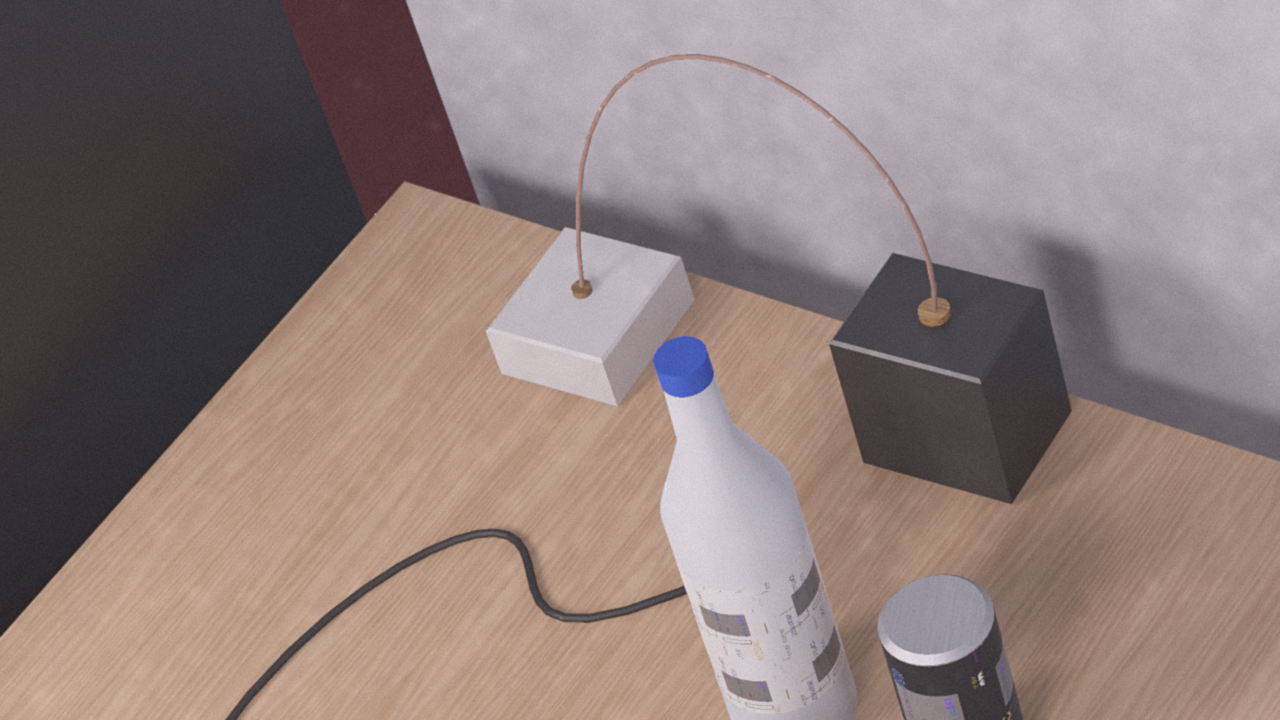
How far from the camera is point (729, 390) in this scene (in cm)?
264.3

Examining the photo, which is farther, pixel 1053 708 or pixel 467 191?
pixel 467 191

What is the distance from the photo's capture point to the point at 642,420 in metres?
2.643

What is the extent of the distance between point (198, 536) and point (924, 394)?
1.634 ft

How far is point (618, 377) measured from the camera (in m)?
2.647

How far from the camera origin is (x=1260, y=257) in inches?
97.51

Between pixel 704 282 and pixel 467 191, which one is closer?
pixel 704 282

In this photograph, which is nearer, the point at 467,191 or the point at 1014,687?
the point at 1014,687

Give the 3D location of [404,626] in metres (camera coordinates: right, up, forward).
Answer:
(-0.146, -0.165, 2.566)

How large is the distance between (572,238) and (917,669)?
20.66 inches

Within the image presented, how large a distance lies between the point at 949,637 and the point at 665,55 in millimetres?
551

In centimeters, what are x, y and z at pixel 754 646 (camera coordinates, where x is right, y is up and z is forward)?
(6.5, -16.3, 235.2)

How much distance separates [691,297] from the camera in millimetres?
2702

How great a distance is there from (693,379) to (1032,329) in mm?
326

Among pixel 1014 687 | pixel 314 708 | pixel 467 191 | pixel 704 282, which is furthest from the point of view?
pixel 467 191

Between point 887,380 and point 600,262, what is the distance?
10.83 inches

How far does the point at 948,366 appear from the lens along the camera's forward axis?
2455 millimetres

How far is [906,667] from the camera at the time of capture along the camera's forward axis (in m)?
2.299

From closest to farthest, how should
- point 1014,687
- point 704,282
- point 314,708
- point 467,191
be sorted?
1. point 1014,687
2. point 314,708
3. point 704,282
4. point 467,191

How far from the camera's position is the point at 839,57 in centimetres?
258.0

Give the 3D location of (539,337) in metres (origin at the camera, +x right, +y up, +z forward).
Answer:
(-0.064, 0.014, 2.654)

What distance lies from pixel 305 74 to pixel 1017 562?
66.5 centimetres

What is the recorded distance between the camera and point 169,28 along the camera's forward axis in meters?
2.722
